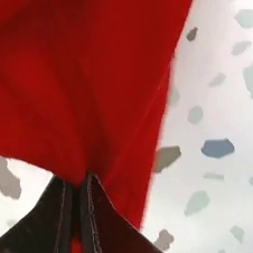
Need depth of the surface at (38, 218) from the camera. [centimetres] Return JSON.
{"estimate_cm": 9.9}
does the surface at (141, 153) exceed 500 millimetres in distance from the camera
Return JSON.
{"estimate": false}
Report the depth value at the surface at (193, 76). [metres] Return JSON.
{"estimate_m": 0.198}
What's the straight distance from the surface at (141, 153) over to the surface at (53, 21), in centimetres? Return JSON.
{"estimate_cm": 7.0}
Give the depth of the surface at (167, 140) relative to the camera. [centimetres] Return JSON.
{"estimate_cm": 21.7}
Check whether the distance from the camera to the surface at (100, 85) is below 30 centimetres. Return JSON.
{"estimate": true}
